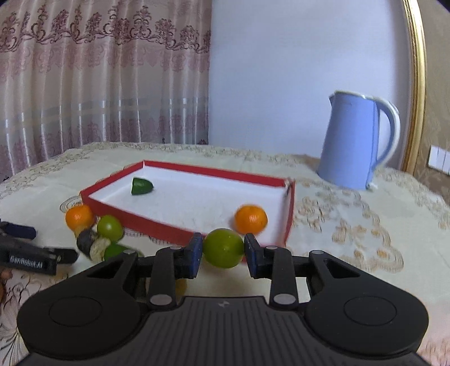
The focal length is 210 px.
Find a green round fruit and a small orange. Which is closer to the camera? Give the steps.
Green round fruit: pixel (222, 245), depth: about 13.4 cm
Small orange: pixel (250, 218), depth: about 25.6 cm
Comparison: 13.4 < 25.6
Closer: green round fruit
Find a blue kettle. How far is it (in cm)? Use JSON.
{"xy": [349, 162], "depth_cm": 42.3}
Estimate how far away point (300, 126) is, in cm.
105.2
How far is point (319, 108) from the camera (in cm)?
95.8
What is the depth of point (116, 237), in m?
0.234
